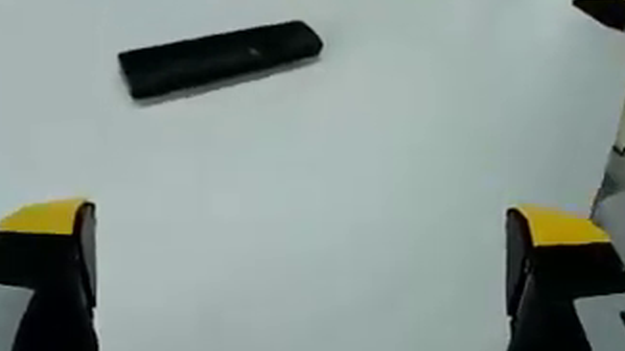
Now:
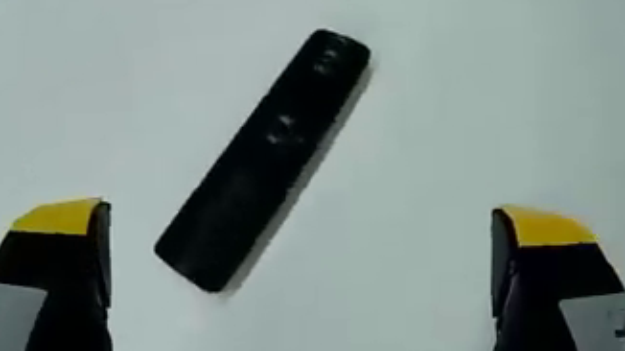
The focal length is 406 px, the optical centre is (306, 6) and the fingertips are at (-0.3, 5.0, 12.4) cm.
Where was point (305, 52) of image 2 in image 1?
[284, 26]
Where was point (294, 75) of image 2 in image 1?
[269, 31]
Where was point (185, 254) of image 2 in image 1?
[141, 72]
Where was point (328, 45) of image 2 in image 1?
[301, 31]
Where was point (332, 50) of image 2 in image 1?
[301, 33]
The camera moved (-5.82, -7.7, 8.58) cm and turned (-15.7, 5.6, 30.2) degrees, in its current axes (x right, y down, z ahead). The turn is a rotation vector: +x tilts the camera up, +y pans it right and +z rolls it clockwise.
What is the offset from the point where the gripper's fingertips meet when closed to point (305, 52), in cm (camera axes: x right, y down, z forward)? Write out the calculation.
Same point in image 1: (284, 26)
Lens distortion: small
Without the rotation = (284, 26) rotated by (15.7, -5.6, -30.2) degrees = (229, -63)
Disparity in y = -63 - 52 = -115 px
Pixels from centre = -63 - 6 = -69 px
Depth = (focal length × move down - pixels from centre × move ahead) / disparity = (406 × (-7.7) - (-69) × 8.58) / (-115) = (-3126.2 - (-592.02)) / (-115) = -2534.18 / (-115) = 22.0 cm
Right of the camera = (x - centre x) × depth / focal length = (305 - 306) × 22.0 / 406 = -0.1 cm
Down from the camera = (y - centre y) × depth / focal length = (52 - 6) × 22.0 / 406 = 2.5 cm
Offset = (right, down, depth) - fingertips = (-0.1, 2.5, 22.0) - (-0.3, 5.0, 12.4) = (0.2, -2.5, 9.6) cm
Between the fingers? no
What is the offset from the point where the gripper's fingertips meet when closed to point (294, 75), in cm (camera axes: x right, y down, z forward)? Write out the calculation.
Same point in image 1: (269, 31)
Lens distortion: small
Without the rotation = (269, 31) rotated by (15.7, -5.6, -30.2) degrees = (218, -50)
Disparity in y = -50 - 75 = -125 px
Pixels from centre = -50 - 6 = -56 px
Depth = (focal length × move down - pixels from centre × move ahead) / disparity = (406 × (-7.7) - (-56) × 8.58) / (-125) = (-3126.2 - (-480.48)) / (-125) = -2645.72 / (-125) = 21.2 cm
Right of the camera = (x - centre x) × depth / focal length = (294 - 306) × 21.2 / 406 = -0.6 cm
Down from the camera = (y - centre y) × depth / focal length = (75 - 6) × 21.2 / 406 = 3.6 cm
Offset = (right, down, depth) - fingertips = (-0.6, 3.6, 21.2) - (-0.3, 5.0, 12.4) = (-0.3, -1.4, 8.8) cm
Between the fingers? no
